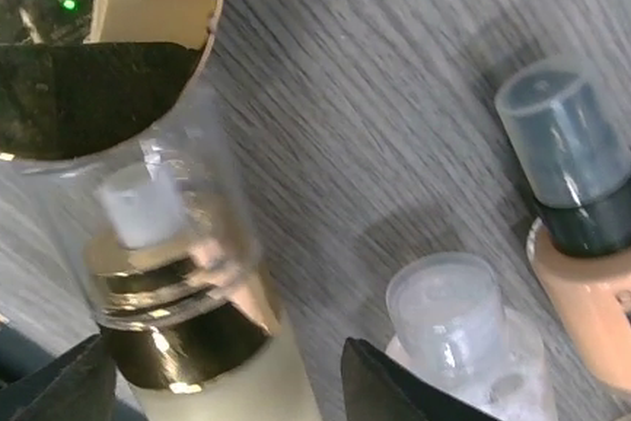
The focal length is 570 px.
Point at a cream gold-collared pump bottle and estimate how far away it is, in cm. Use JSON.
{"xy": [187, 308], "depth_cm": 11.2}
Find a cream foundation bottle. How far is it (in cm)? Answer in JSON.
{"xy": [615, 245], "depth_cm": 12.7}
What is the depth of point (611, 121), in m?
0.118
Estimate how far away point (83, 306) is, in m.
0.160
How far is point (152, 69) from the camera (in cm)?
8.3
